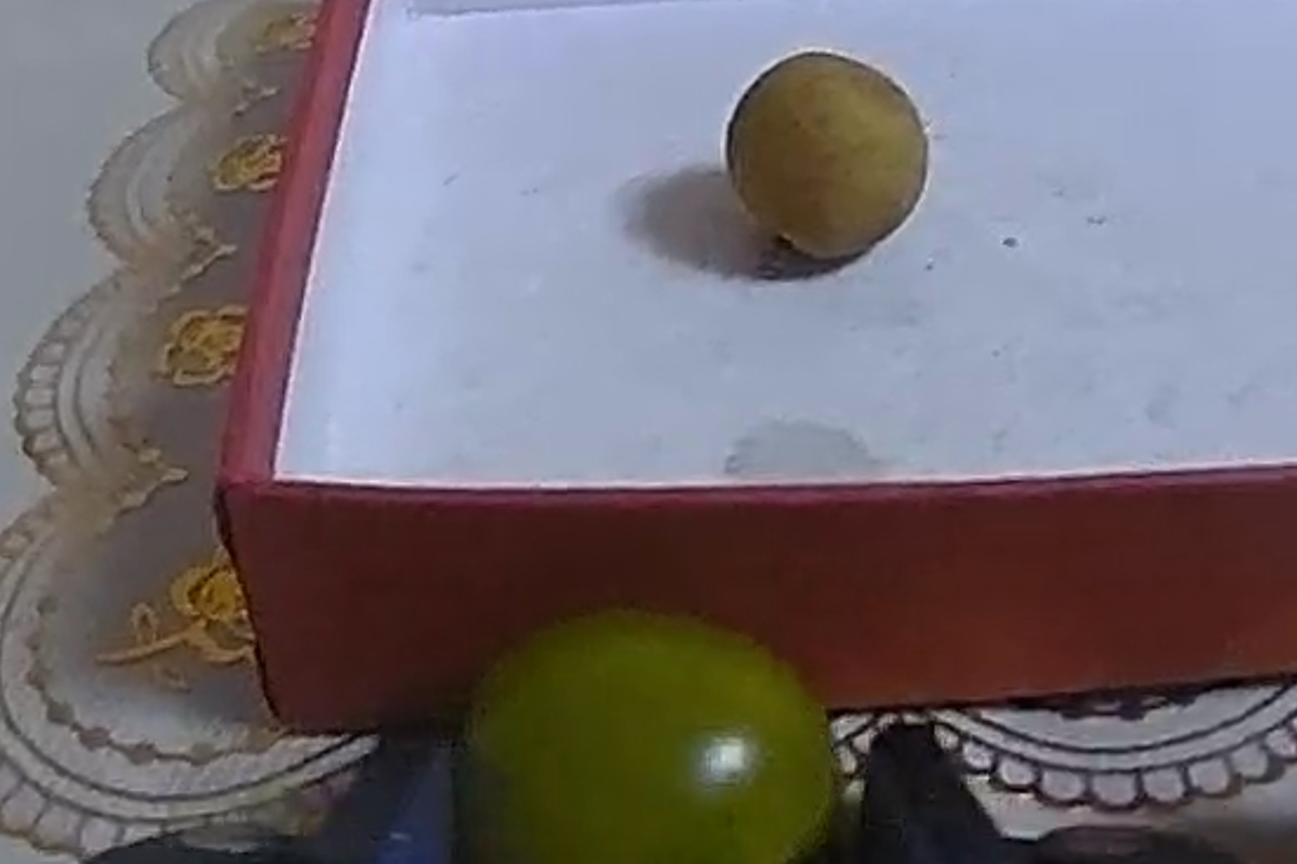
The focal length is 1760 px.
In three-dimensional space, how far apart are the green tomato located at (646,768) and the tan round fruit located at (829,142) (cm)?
I'd say 11.4 cm.
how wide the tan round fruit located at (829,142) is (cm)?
About 2.8 cm.
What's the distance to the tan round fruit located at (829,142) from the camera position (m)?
The tan round fruit located at (829,142) sits about 0.235 m away.
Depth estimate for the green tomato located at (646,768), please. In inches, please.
I'd say 5.6 in.
